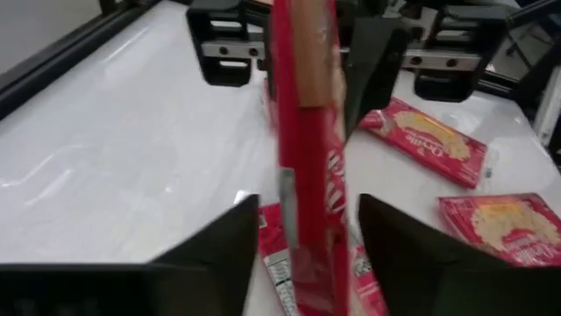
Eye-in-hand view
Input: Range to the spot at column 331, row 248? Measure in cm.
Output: 8.4 centimeters
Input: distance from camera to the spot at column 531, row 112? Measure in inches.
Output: 20.6 inches
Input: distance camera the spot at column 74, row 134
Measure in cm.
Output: 31.8 centimeters
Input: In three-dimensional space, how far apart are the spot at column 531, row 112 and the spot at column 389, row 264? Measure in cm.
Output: 63.3 centimeters
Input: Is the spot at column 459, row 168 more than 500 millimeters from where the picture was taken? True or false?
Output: False
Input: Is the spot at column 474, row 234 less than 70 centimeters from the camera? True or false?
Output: True
